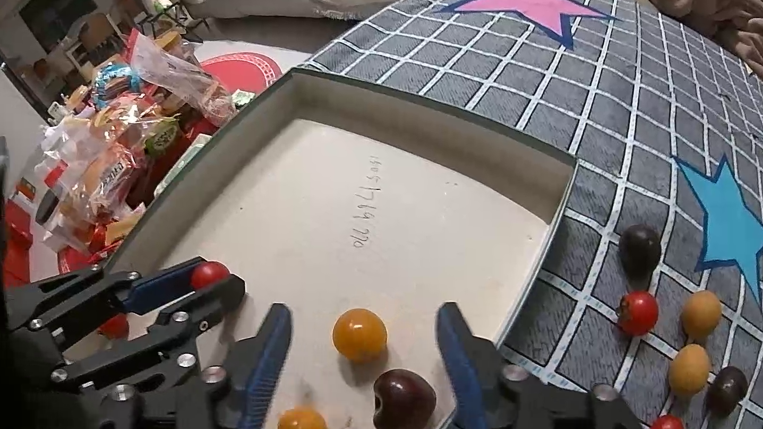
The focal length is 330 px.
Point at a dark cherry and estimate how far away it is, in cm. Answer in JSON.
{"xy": [403, 403], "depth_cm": 11.1}
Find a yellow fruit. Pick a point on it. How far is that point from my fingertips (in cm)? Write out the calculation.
Where the fingertips would meet: pixel (365, 319), depth ≈ 12.9 cm
Yellow fruit: pixel (359, 335), depth ≈ 12.9 cm
Forward = object depth − fingertip depth = 12.9 − 12.9 = 0.0 cm
Right of the fingertips ≈ -0.2 cm
Down from the fingertips ≈ 0.7 cm
Total distance = √(forward² + right² + down²) = √(0.0² + (-0.2)² + 0.7²) = 0.7 cm
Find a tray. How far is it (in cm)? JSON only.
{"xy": [317, 247], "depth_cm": 18.0}
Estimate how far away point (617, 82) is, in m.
0.194
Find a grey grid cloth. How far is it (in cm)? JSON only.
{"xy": [556, 78], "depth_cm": 21.0}
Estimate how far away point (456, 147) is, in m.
0.181
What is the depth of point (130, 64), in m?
0.380
